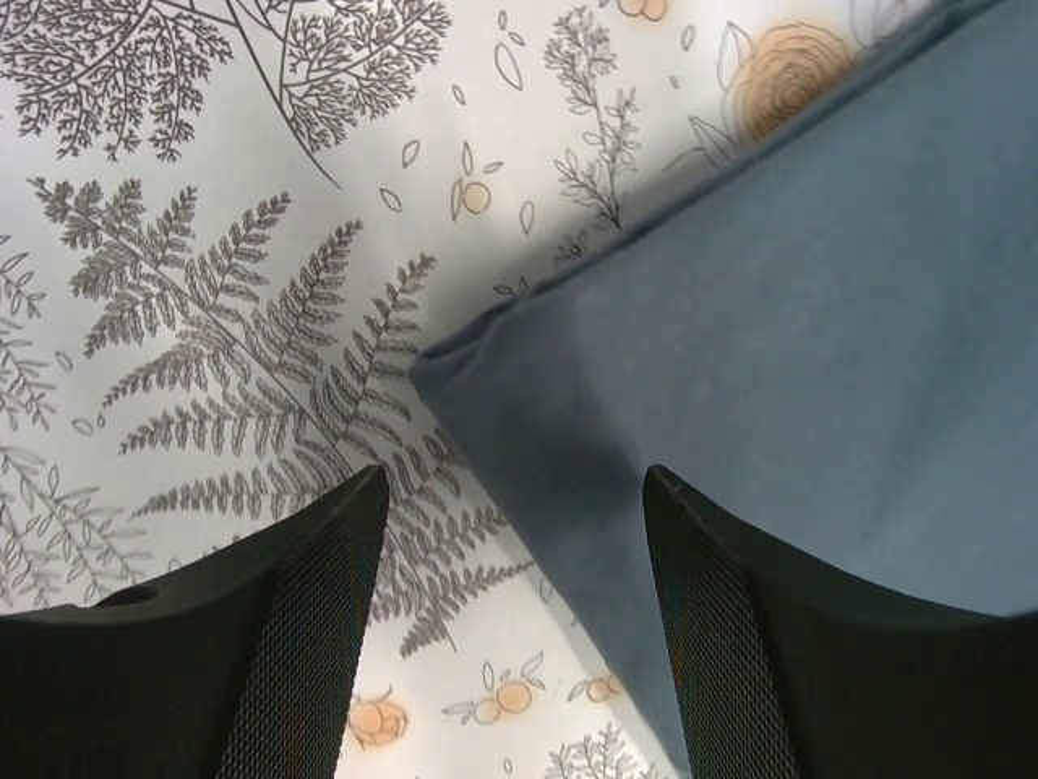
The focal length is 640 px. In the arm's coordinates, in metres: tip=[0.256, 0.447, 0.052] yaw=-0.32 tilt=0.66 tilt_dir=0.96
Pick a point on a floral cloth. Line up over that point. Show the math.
Floral cloth: at (265, 195)
Going straight down, the gripper lands at: (506, 465)
Gap right in the picture ≈ -0.054 m
Gap up in the picture ≈ 0.065 m
Picture right, in the arm's axes = (cos(yaw), sin(yaw)) = (cos(-0.32), sin(-0.32)) = (0.949, -0.315)
Picture up, in the arm's axes = (-sin(yaw), cos(yaw)) = (0.315, 0.949)
Move = gap right × picture right + gap up × picture up = -0.054 × (0.949, -0.315) + 0.065 × (0.315, 0.949) = (-0.031, 0.079) m
Target = tip + move = (0.256, 0.447) + (-0.031, 0.079) = (0.225, 0.526) m
Length of the move = √((-0.031)² + 0.079²) = 0.085 m
Lined up to begin with (within 0.02 m)? 0.085 ≥ 0.02, so no
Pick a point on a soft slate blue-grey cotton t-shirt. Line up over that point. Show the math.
Soft slate blue-grey cotton t-shirt: at (813, 341)
Going straight down, the gripper lands at: (506, 465)
Gap right in the picture ≈ 0.081 m
Gap up in the picture ≈ 0.029 m
Picture right, in the arm's axes = (cos(yaw), sin(yaw)) = (cos(-0.32), sin(-0.32)) = (0.949, -0.315)
Picture up, in the arm's axes = (-sin(yaw), cos(yaw)) = (0.315, 0.949)
Move = gap right × picture right + gap up × picture up = 0.081 × (0.949, -0.315) + 0.029 × (0.315, 0.949) = (0.086, 0.002) m
Target = tip + move = (0.256, 0.447) + (0.086, 0.002) = (0.342, 0.449) m
Length of the move = √(0.086² + 0.002²) = 0.086 m
Lined up to begin with (within 0.02 m)? 0.086 ≥ 0.02, so no
